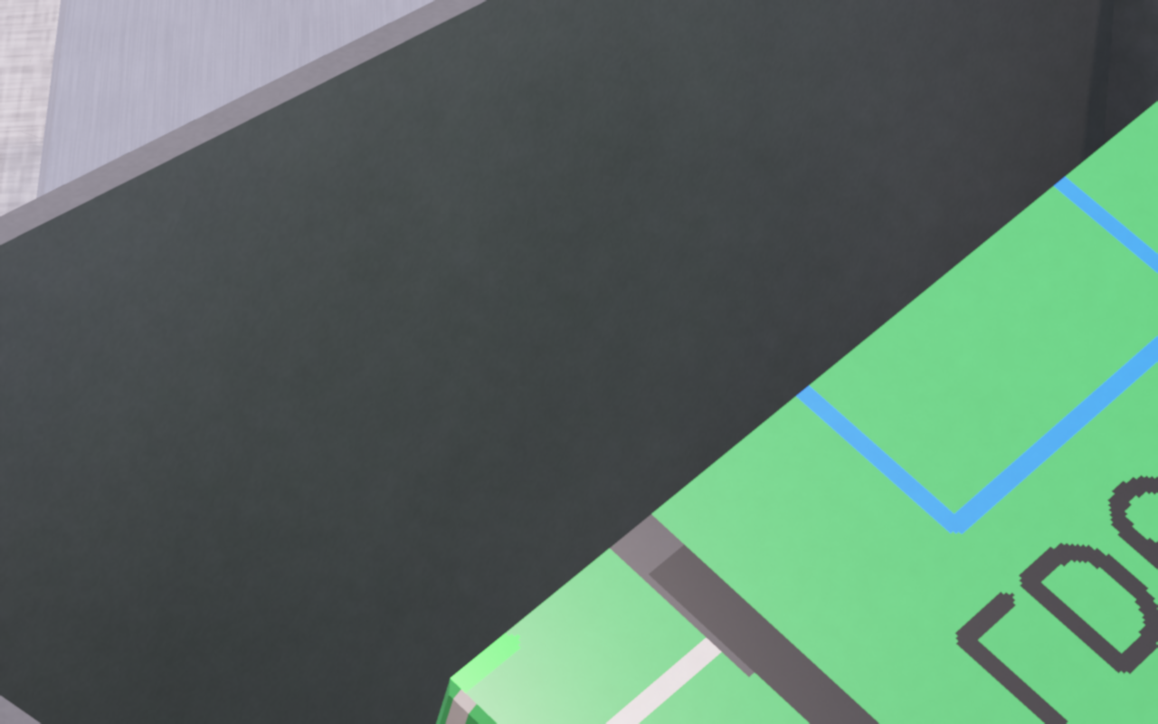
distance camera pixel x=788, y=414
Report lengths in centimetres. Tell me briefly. Roughly 30.1 centimetres.
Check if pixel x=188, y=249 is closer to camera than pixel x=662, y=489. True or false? true
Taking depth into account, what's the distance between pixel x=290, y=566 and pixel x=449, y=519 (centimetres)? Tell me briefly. Close to 2.8 centimetres.
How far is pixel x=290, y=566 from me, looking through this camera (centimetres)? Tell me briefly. 41.2 centimetres from the camera.
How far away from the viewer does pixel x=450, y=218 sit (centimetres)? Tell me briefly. 40.9 centimetres from the camera.
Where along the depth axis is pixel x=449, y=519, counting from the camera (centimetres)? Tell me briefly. Looks like 43.2 centimetres.
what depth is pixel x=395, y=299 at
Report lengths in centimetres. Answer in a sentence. Pixel x=395, y=299 sits about 40.8 centimetres away.
